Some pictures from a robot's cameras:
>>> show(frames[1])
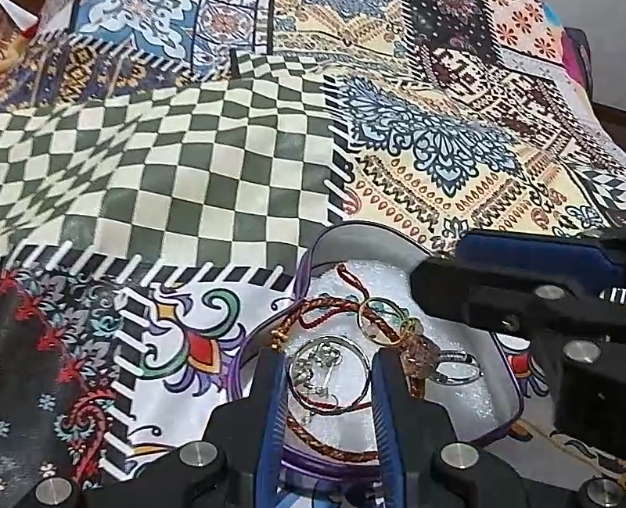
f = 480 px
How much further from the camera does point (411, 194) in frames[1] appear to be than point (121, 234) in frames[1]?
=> Roughly 4.8 cm farther from the camera.
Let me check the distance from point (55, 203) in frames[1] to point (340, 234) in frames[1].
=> Straight line: 12.8 cm.
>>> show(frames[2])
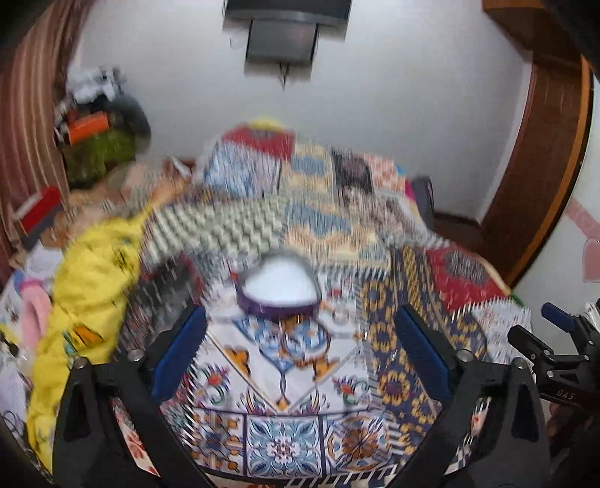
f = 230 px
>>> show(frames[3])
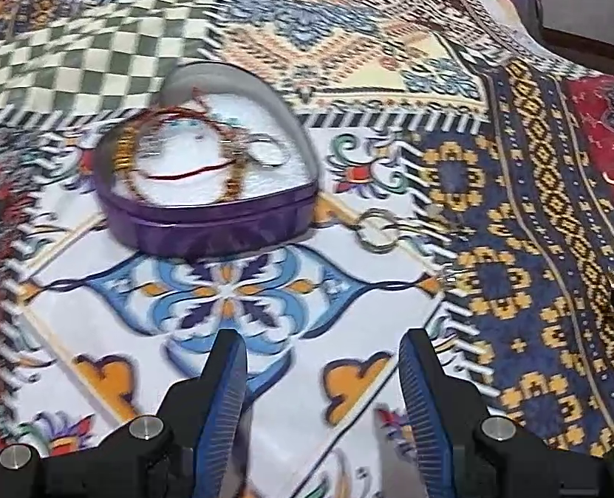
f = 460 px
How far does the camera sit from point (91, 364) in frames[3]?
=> 15.5 cm or so.
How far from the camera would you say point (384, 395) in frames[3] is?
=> Depth: 16.6 cm.
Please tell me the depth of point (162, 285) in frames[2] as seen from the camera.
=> It's roughly 26.5 cm from the lens.
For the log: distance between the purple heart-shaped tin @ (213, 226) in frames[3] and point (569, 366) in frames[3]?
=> Around 17.1 cm, point to point.
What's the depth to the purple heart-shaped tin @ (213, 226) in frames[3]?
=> Looks like 17.8 cm.
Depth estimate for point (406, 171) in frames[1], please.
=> Looks like 24.2 cm.
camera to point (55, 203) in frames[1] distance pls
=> Point (55, 203) in frames[1] sits about 19.4 cm away.
